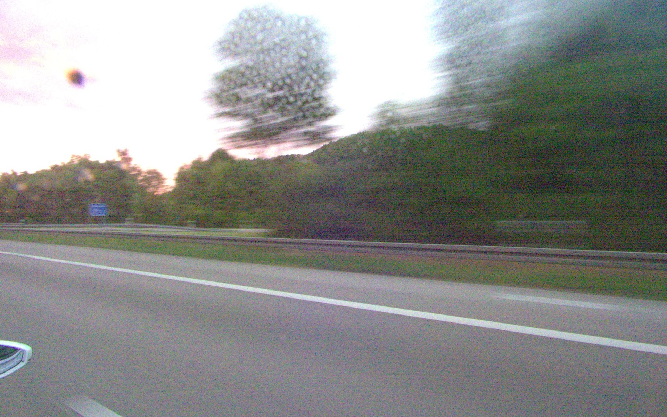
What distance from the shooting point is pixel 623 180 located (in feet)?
37.5

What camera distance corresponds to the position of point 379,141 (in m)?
13.7

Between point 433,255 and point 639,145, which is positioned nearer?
point 433,255

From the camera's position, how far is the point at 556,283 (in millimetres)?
7389

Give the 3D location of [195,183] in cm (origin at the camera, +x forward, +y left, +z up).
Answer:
(5155, 2093, 452)

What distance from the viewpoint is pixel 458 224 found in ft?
40.3

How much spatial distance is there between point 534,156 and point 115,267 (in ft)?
44.9

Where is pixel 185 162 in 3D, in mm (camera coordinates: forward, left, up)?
(55398, 24126, 8231)

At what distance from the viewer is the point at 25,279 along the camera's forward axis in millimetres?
8349

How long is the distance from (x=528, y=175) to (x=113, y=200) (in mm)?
61535

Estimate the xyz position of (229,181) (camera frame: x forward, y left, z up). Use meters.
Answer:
(52.82, 16.26, 4.97)

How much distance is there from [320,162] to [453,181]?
732 cm

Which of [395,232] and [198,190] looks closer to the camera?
[395,232]

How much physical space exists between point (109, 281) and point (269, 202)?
9.64 metres

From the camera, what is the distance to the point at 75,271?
31.2 ft

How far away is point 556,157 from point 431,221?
4.40m

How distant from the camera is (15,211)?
61.0 m

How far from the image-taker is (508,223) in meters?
11.2

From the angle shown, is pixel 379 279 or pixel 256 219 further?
pixel 256 219

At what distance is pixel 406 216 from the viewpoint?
43.3 ft

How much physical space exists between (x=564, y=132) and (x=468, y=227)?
13.8ft

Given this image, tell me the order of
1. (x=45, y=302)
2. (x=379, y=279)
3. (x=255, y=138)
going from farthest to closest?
(x=255, y=138) > (x=379, y=279) > (x=45, y=302)

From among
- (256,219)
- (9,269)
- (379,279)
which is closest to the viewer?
(379,279)
